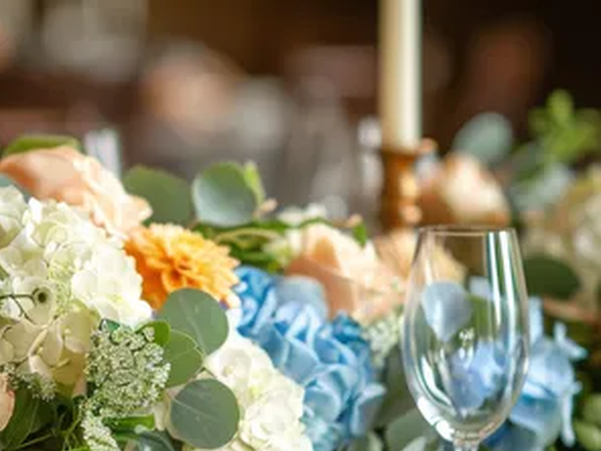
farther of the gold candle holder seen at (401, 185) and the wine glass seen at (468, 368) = the gold candle holder
